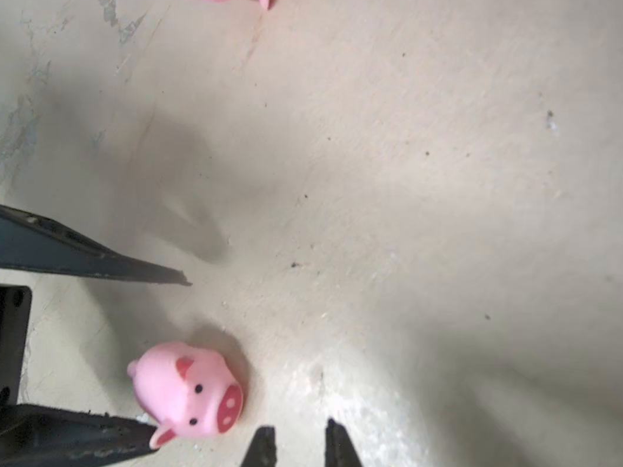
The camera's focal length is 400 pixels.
How far is the spot at 548,115 from me, looking through this camera (m)? Round it. Format: JSON
Answer:
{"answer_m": 0.12}
Could you figure out which of the spot at 272,219 and the spot at 466,314 is farther away? Format: JSON
Answer:
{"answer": "spot at 272,219"}
depth from camera for the spot at 247,167
In m, please. Round it. Format: JSON
Answer:
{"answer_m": 0.18}
Quick one: depth of the spot at 395,292 (m)? Round it. Format: JSON
Answer:
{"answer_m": 0.13}
